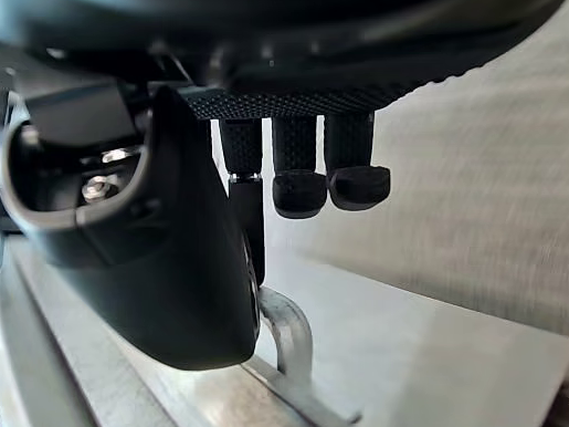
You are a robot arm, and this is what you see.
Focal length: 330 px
Checking the spot at pixel x=543, y=74 against the metal handle seen at x=286, y=333, the farther from the camera turns out to be the spot at pixel x=543, y=74.
Straight-line distance, the spot at pixel x=21, y=60 to the metal handle seen at x=286, y=333: 11.1 centimeters.
The 3D distance between the spot at pixel x=213, y=195 and the spot at pixel x=220, y=258 comes to 1.3 centimeters.
